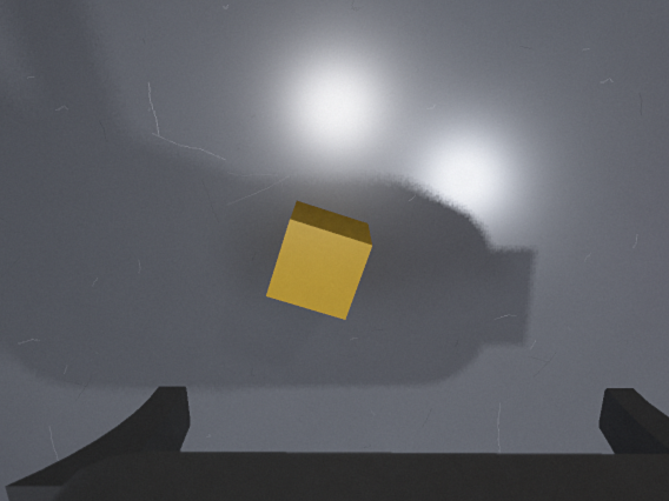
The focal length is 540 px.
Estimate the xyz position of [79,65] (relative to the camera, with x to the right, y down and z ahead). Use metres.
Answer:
(-0.074, -0.054, 0.160)

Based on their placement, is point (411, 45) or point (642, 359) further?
point (642, 359)

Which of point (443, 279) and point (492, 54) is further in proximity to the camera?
point (443, 279)

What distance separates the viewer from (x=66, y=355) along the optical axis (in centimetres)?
18.8

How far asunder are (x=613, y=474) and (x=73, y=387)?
0.177 m

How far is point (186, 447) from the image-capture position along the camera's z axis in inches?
7.85

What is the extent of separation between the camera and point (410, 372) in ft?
0.621

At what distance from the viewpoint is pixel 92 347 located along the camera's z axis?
187 millimetres

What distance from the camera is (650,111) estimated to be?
16.1cm

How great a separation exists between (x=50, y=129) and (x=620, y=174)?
17.6cm

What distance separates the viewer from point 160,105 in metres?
0.163

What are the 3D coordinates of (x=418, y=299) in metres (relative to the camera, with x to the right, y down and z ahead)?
(0.028, 0.016, 0.181)

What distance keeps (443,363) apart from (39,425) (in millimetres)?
147

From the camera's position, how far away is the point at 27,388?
19.2 cm

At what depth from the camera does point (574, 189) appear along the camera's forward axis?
16.9 cm
